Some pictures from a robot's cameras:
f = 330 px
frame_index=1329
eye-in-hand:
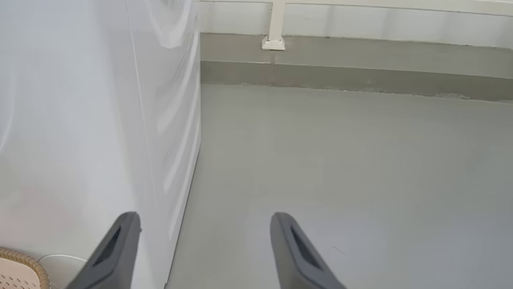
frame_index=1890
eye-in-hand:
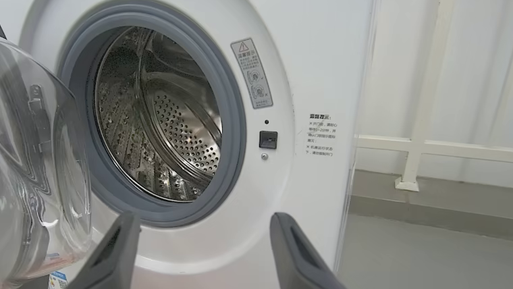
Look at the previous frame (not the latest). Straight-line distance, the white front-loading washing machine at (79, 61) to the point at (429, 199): 74.2 cm.
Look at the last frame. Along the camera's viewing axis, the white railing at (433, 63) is 120.2 cm out.
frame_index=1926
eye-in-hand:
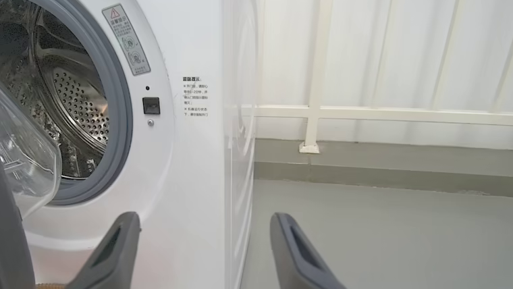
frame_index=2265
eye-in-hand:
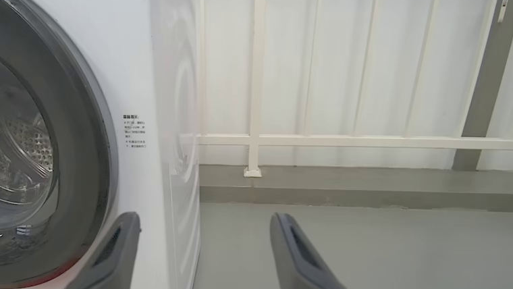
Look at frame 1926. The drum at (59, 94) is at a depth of 82.3 cm.
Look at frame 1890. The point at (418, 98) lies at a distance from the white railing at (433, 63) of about 11.5 cm.
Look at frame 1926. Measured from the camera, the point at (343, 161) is 133.2 cm away.
